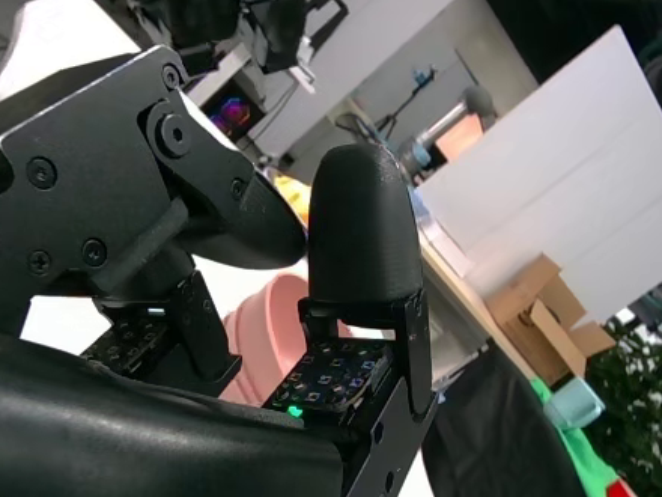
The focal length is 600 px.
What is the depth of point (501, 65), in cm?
442.8
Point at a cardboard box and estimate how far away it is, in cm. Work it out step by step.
Position in the image: (536, 307)
Edges: (514, 278), (584, 367)
Size in the image = √((584 - 514)² + (367 - 278)²) = 113 px
Physical size ≈ 39.7 cm
Depth = focal length × physical size / size in the image = 600 × 39.7 / 113 = 210.8 cm
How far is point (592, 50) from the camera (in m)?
1.939
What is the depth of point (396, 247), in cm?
12.6
